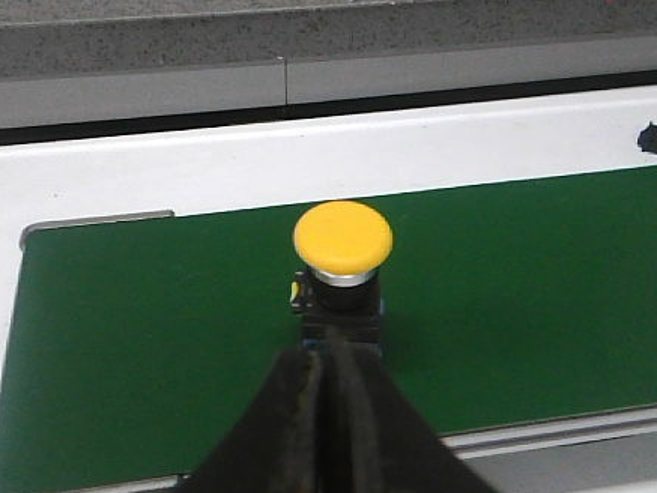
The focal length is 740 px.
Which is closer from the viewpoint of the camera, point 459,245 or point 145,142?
point 459,245

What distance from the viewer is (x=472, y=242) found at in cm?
38.6

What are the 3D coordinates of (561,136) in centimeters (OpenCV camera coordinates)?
(17.6, -8.4, 55.9)

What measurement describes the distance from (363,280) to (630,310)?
0.464 ft

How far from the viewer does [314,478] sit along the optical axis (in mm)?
92

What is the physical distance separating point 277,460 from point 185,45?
0.462 m

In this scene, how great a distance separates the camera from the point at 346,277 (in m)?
0.295

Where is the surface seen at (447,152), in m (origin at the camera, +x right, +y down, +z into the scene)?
(0.088, -0.069, 0.544)

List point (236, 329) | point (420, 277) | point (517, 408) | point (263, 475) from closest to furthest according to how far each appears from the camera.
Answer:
point (263, 475)
point (517, 408)
point (236, 329)
point (420, 277)

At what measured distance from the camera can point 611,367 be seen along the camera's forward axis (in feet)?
1.086

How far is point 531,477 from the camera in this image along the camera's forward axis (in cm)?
36.5

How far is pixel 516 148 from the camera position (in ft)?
1.800

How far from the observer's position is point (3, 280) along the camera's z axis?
1.477ft

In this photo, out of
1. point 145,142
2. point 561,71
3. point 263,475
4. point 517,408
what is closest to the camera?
point 263,475

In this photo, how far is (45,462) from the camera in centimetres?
29.6

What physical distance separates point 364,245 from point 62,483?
0.491ft

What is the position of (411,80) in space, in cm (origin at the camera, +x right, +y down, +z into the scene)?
(6.5, -13.0, 57.3)

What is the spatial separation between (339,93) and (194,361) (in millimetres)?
302

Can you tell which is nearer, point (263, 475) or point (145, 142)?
point (263, 475)

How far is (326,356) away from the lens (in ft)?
0.405

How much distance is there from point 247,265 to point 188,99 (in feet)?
0.738

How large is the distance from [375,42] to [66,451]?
35.3cm

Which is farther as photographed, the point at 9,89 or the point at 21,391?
the point at 9,89
